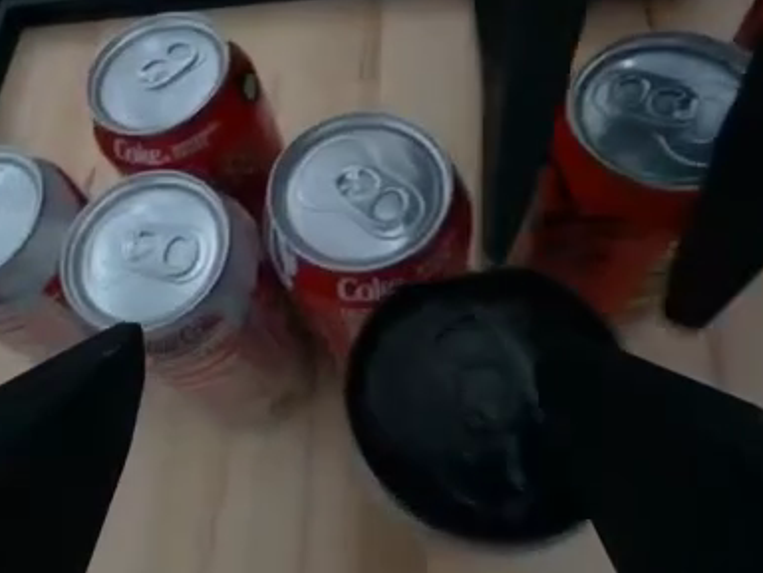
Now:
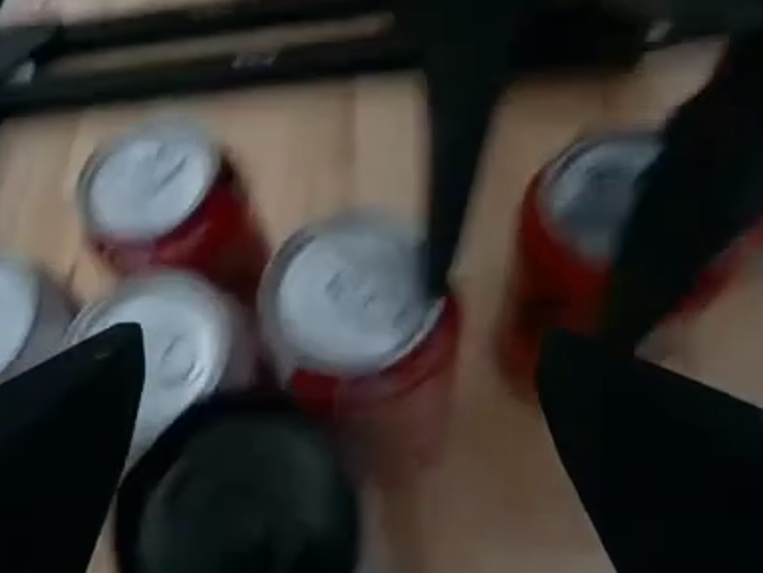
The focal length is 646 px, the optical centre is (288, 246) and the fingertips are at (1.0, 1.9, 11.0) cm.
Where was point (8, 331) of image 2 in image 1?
[15, 221]
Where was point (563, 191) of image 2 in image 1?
[594, 96]
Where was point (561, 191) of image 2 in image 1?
[591, 96]
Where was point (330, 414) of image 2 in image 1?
[326, 315]
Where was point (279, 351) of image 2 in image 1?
[280, 250]
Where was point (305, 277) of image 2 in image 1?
[311, 179]
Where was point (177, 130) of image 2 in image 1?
[189, 27]
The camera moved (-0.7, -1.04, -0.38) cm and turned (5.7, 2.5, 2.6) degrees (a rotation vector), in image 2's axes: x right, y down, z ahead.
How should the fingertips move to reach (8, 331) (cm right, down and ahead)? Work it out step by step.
Same point in image 1: (15, 221)
Lens distortion: small
Corrected for the turn = (15, 221) rotated by (-5.7, -2.5, -2.6) degrees = (-19, 299)
Shift in y = 299 - 331 = -32 px
Pixels from centre = 299 - 246 = 53 px
Depth = (focal length × move down - pixels from centre × move ahead) / shift = (646 × (-1.04) - 53 × (-0.38)) / (-32) = (-671.84 - (-20.14)) / (-32) = -651.7 / (-32) = 20.4 cm
Right of the camera = (x - centre x) × depth / focal length = (8 - 288) × 20.4 / 646 = -8.8 cm
Down from the camera = (y - centre y) × depth / focal length = (331 - 246) × 20.4 / 646 = 2.7 cm
Offset = (right, down, depth) - fingertips = (-8.8, 2.7, 20.4) - (1.0, 1.9, 11.0) = (-9.8, 0.8, 9.4) cm
Would closing now pinch that exact spot? no
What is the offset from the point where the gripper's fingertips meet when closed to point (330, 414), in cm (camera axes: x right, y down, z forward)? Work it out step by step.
Same point in image 1: (326, 315)
Lens distortion: small
Corrected for the turn = (326, 315) rotated by (-5.7, -2.5, -2.6) degrees = (303, 380)
Shift in y = 380 - 414 = -34 px
Pixels from centre = 380 - 246 = 134 px
Depth = (focal length × move down - pixels from centre × move ahead) / shift = (646 × (-1.04) - 134 × (-0.38)) / (-34) = (-671.84 - (-50.92)) / (-34) = -620.92 / (-34) = 18.3 cm
Right of the camera = (x - centre x) × depth / focal length = (330 - 288) × 18.3 / 646 = 1.2 cm
Down from the camera = (y - centre y) × depth / focal length = (414 - 246) × 18.3 / 646 = 4.8 cm
Offset = (right, down, depth) - fingertips = (1.2, 4.8, 18.3) - (1.0, 1.9, 11.0) = (0.2, 2.9, 7.3) cm
Would closing now pinch that exact spot? no
